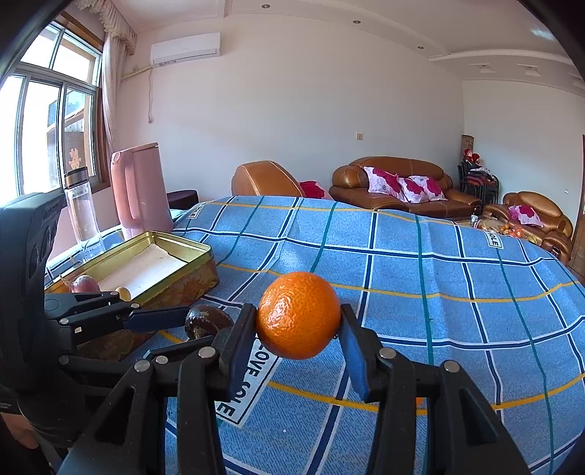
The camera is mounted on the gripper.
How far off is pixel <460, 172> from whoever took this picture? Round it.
~2.88 m.
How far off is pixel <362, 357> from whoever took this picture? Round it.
~0.07 m.
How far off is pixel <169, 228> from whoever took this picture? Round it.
~0.48 m.
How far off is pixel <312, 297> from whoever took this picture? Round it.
~0.10 m.
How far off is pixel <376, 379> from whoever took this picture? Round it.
~0.06 m.
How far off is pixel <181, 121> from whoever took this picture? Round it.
~1.90 m.
